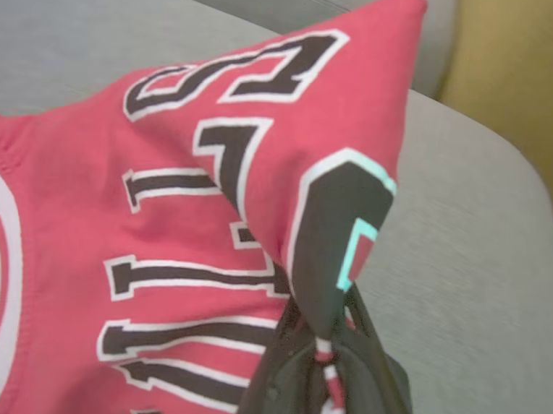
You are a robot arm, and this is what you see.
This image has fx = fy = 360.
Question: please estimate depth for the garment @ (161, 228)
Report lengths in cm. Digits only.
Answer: 16.9

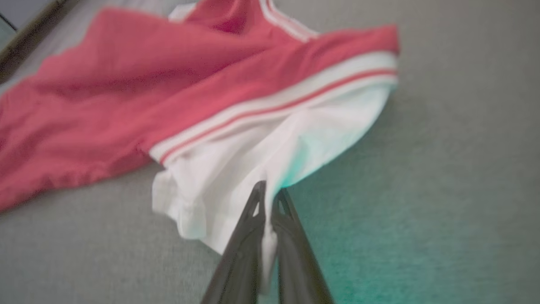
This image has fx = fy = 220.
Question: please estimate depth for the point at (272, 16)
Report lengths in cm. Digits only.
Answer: 21.5

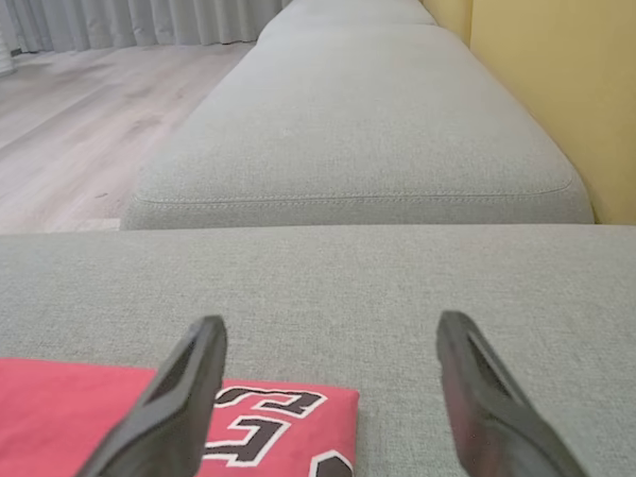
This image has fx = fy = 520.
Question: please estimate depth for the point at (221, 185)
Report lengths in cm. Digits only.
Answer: 60.8

